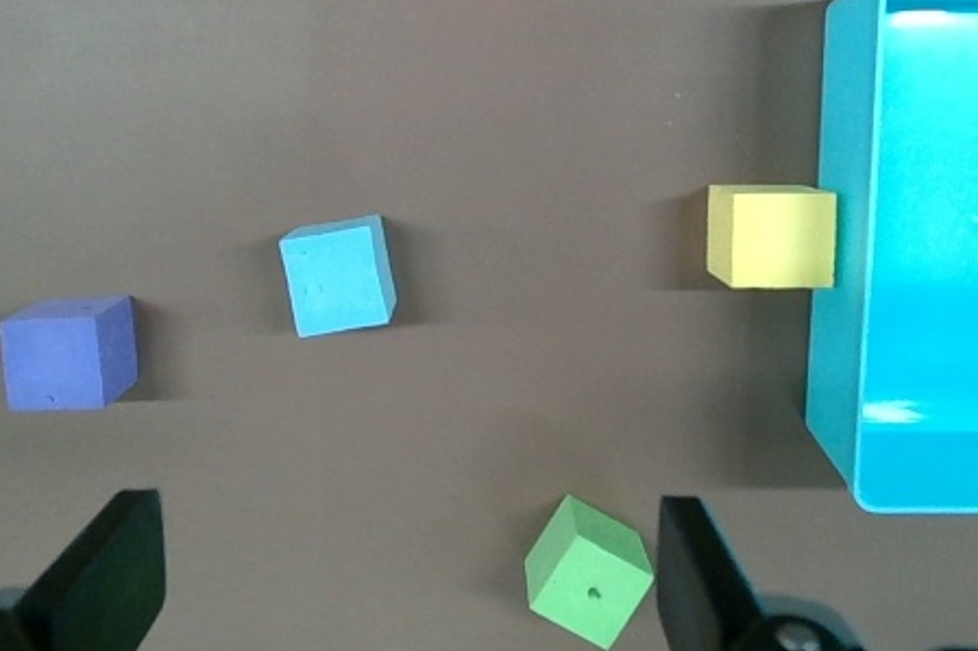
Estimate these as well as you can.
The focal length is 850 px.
Rotating the image by a full turn, which half holds the purple cube near (68, 347), left or right?
left
If you spun the picture half a turn, which of the green block near (587, 564) or the purple cube near (68, 347) would sit higher in the frame?
the green block
To push the purple cube near (68, 347) off the farther of the photo's left and right edges, which side of it do I poke, left or right?
left
With y measured upward from the image's bottom edge, is the y of the purple cube near (68, 347) greater than the y of the green block near (587, 564)?
yes
